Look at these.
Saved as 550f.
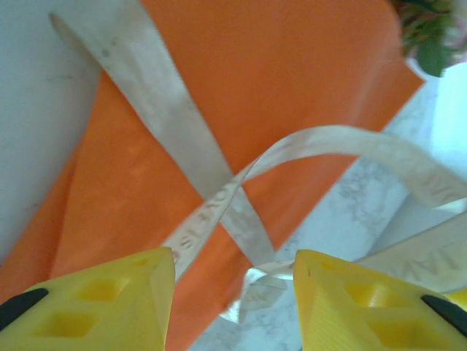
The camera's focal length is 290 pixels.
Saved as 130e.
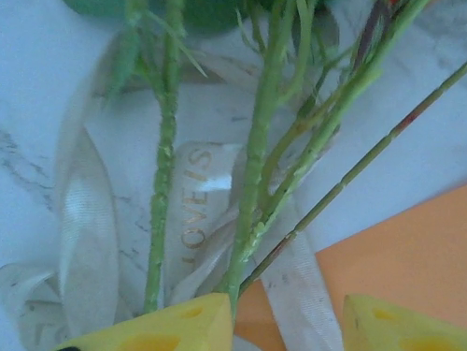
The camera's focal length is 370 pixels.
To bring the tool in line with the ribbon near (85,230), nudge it left.
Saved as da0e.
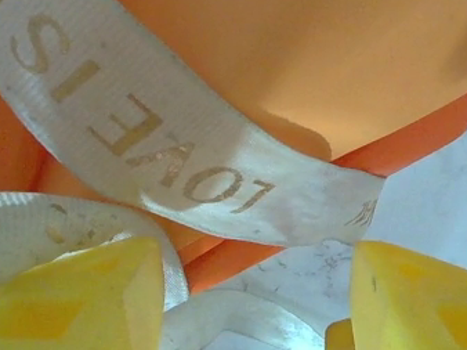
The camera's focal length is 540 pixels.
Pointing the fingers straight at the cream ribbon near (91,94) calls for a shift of 0.02 m left and 0.04 m up.
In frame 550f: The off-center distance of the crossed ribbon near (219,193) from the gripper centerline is 0.01 m left.
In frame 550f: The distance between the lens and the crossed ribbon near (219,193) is 0.18 m.
